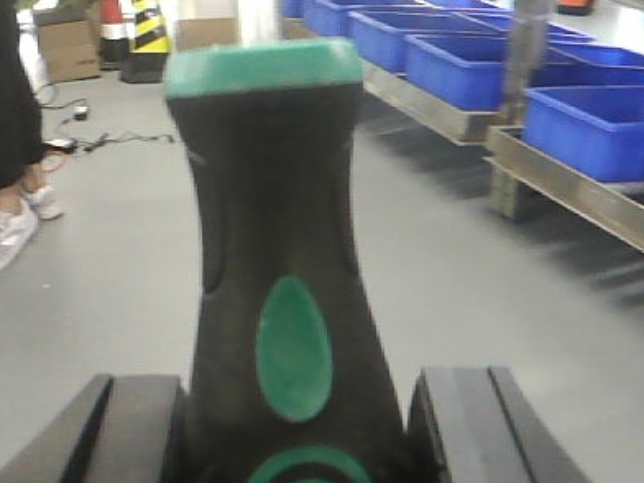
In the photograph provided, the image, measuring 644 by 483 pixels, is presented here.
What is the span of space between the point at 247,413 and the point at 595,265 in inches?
94.84

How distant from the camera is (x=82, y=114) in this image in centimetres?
345.0

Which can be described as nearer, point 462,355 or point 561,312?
point 462,355

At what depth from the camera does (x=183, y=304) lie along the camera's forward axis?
7.146 ft

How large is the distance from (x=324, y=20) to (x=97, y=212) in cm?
120.0

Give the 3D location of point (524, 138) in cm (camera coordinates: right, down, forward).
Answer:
(56.0, -28.4, 225.2)

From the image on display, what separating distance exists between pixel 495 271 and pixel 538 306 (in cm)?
19.3

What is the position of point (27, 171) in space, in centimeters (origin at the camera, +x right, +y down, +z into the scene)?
(-90.3, -21.4, 247.0)

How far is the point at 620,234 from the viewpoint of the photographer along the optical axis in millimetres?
1951

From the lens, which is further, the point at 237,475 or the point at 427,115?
the point at 427,115

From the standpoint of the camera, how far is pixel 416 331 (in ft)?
6.800

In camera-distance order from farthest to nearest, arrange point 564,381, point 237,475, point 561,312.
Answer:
1. point 561,312
2. point 564,381
3. point 237,475

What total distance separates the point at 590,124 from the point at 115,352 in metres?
1.293

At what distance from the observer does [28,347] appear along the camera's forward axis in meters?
2.016

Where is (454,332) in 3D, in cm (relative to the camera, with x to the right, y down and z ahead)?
(33.5, 23.1, 207.4)

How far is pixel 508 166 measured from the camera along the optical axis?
7.508ft

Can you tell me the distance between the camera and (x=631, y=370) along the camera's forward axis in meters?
1.941

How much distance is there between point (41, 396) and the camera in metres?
1.856

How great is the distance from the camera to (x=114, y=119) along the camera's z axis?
11.196 feet

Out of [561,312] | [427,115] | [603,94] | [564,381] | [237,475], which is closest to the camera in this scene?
[237,475]

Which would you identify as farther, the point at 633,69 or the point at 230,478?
the point at 633,69

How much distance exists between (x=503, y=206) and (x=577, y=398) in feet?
2.823
